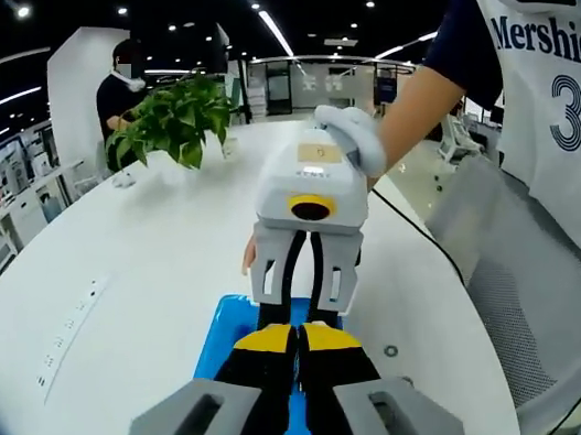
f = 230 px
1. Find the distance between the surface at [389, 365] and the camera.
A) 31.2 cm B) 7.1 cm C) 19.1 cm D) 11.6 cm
C
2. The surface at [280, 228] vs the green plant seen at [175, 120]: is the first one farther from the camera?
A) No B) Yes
A
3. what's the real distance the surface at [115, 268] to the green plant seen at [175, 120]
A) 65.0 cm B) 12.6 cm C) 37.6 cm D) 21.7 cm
C
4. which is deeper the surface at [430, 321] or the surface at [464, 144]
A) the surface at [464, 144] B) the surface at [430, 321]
A
